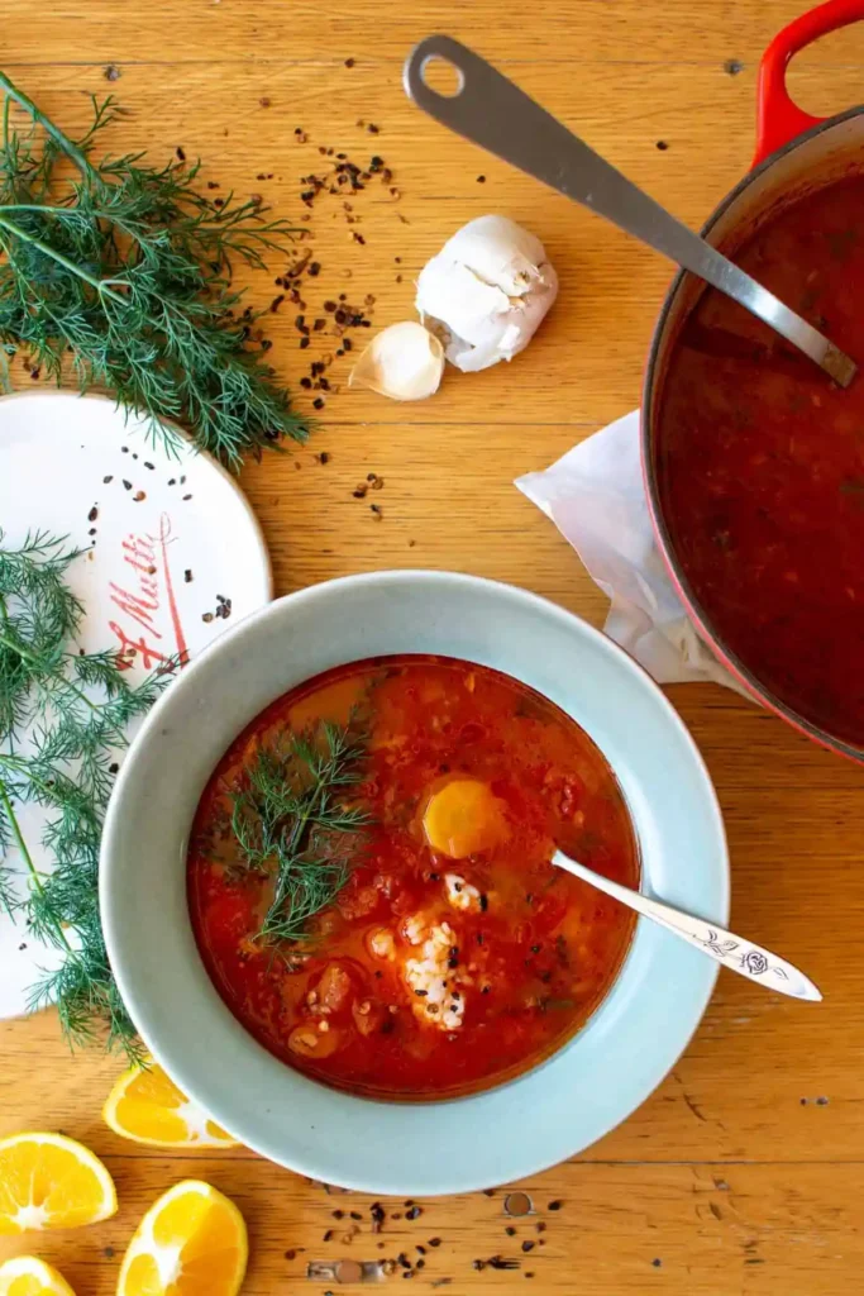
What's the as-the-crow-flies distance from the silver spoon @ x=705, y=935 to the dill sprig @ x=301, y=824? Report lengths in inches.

~5.7 in.

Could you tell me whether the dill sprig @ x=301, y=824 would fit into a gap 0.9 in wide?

No.

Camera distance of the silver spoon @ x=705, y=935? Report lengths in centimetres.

~54.5 cm.

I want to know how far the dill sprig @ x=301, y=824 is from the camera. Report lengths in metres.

~0.565 m.

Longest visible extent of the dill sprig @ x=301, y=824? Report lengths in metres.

~0.077 m.

